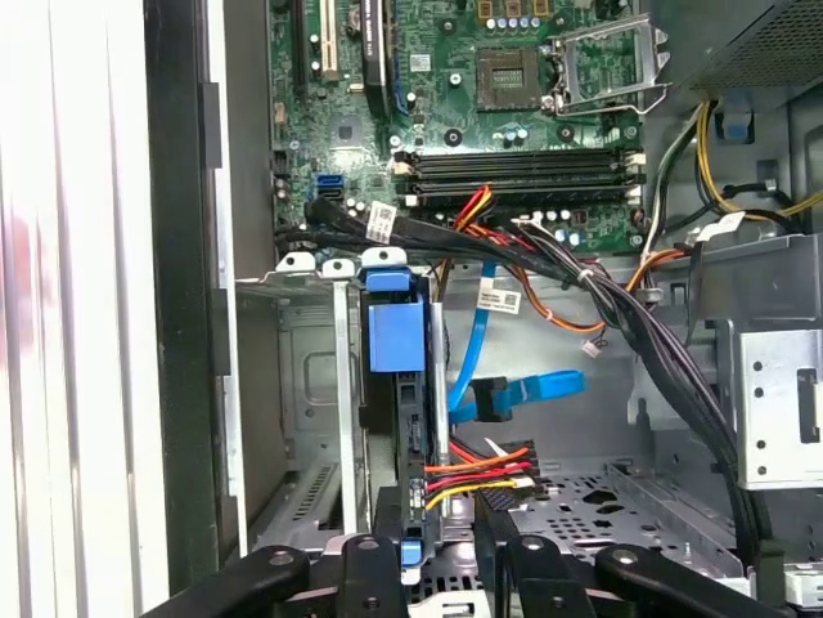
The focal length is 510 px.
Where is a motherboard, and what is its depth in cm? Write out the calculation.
Pixel: (409, 103)
Endpoints: (271, 126), (639, 126)
Apparent size = 639 - 271 = 368 px
True size: about 24.3 cm
Depth = focal length * true size / apparent size = 510 * 24.3 / 368 = 33.7 cm
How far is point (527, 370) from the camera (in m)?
0.353
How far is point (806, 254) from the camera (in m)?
0.202
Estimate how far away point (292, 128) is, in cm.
33.6
